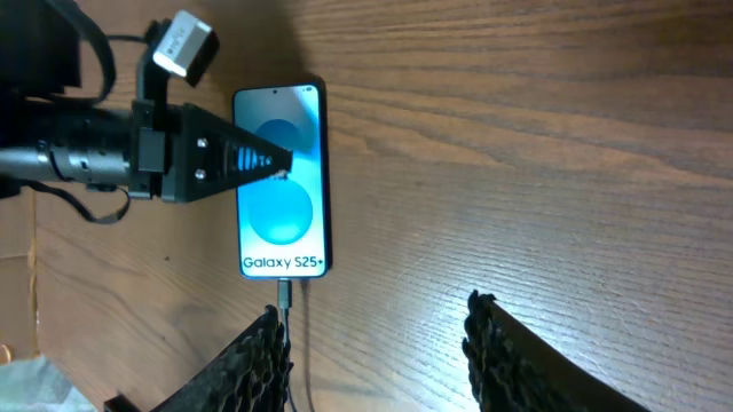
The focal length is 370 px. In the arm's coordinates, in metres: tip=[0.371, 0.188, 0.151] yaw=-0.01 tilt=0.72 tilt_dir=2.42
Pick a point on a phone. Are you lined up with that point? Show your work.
Phone: at (283, 206)
Spot straight below the gripper: (507, 265)
Offset right in the picture ≈ -0.171 m
Offset up in the picture ≈ 0.037 m
Picture right, in the arm's axes = (cos(yaw), sin(yaw)) = (cos(-0.01), sin(-0.01)) = (1.000, -0.010)
Picture up, in the arm's axes = (-sin(yaw), cos(yaw)) = (0.010, 1.000)
Move = offset right * picture right + offset up * picture up = -0.171 * (1.000, -0.010) + 0.037 * (0.010, 1.000) = (-0.171, 0.039) m
Goal = tip + move = (0.371, 0.188) + (-0.171, 0.039) = (0.200, 0.227) m
Length of the move = sqrt((-0.171)^2 + 0.039^2) = 0.175 m
Lined up (within 0.02 m)? 0.175 >= 0.02, so no
